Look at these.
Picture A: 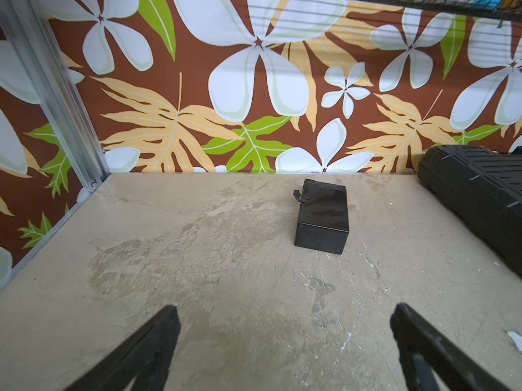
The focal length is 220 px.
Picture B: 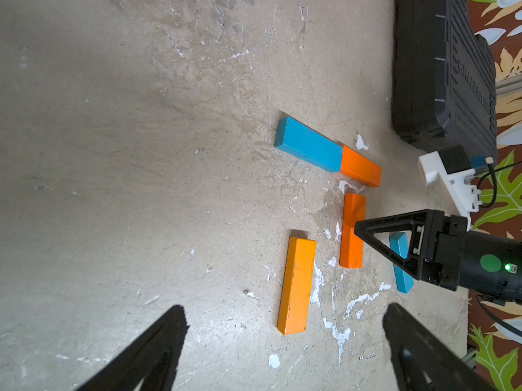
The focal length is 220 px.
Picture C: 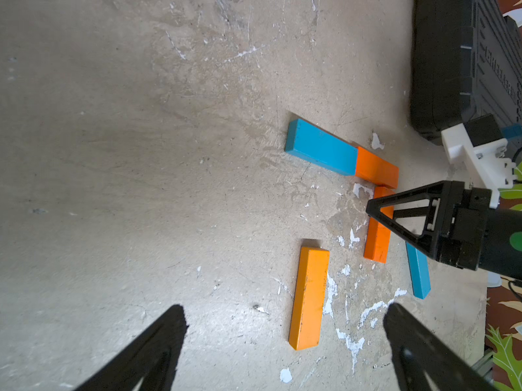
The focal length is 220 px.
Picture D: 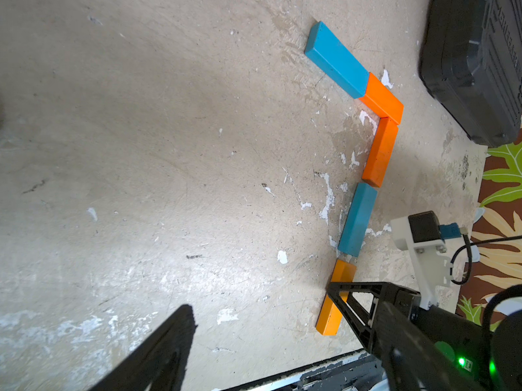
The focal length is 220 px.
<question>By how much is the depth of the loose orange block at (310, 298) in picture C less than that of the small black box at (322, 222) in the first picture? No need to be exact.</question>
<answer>0.08 m</answer>
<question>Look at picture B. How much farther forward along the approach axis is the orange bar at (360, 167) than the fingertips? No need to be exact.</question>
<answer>About 0.21 m</answer>
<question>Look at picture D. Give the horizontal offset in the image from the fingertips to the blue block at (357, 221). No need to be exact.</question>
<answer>0.09 m to the right</answer>
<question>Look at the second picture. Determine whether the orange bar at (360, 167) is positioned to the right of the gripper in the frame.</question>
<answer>Yes</answer>
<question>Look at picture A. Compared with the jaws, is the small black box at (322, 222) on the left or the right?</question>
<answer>Right</answer>
